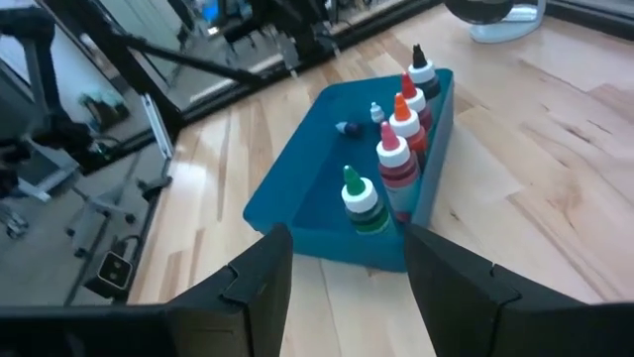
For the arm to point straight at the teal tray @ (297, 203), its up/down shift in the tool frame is 0.119 m down.
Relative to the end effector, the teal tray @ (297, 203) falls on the left.
